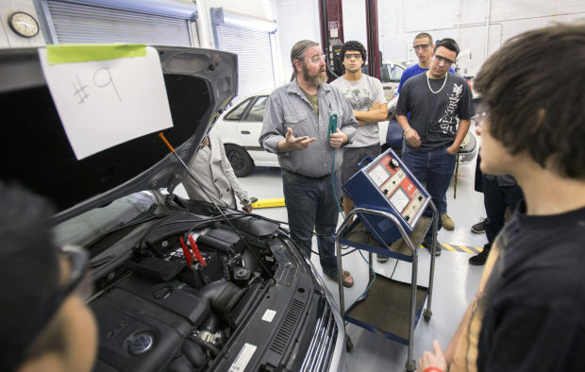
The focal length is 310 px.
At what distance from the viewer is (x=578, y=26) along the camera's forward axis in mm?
565

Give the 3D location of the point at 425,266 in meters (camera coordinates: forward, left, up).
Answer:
(2.61, -1.13, -0.69)

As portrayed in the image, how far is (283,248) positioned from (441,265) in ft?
5.32

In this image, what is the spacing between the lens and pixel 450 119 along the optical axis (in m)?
2.55

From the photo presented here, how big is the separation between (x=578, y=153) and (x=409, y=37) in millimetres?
10897

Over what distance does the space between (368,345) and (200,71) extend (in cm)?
183

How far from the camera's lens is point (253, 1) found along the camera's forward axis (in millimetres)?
8852

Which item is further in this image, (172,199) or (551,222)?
(172,199)

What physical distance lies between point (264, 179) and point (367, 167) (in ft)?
11.4

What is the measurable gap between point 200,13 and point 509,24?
8.68m

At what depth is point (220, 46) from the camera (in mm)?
7430

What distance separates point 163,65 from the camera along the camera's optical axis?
111 centimetres

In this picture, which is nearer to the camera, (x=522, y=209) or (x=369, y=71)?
(x=522, y=209)

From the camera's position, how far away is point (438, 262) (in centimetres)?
264

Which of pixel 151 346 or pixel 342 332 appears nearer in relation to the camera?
pixel 151 346

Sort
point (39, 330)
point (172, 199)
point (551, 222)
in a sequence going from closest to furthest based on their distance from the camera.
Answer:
1. point (39, 330)
2. point (551, 222)
3. point (172, 199)

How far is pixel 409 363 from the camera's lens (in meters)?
1.69

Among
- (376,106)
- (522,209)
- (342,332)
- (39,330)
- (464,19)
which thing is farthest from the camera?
(464,19)

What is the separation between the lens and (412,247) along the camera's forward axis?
1466 mm

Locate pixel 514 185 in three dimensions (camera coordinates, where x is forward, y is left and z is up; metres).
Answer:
(2.08, -1.50, 0.00)

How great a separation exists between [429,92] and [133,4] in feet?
16.1

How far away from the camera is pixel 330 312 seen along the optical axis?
1.44 m

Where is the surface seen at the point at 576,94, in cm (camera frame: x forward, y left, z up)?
(51, -47, 15)
